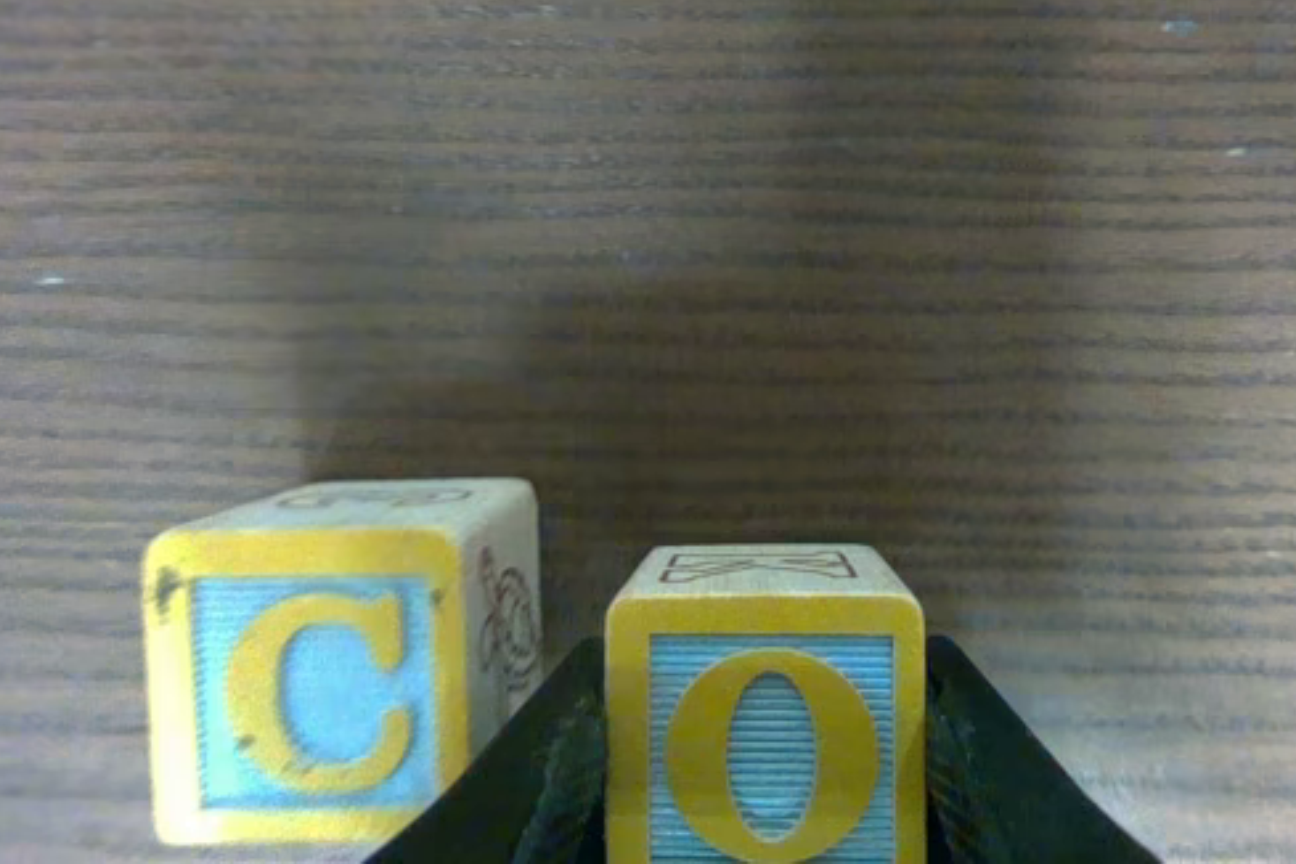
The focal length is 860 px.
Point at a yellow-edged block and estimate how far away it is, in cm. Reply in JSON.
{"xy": [761, 634], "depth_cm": 7.7}
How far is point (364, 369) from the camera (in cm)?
10.8
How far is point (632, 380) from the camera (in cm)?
10.9
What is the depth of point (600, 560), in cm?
11.0
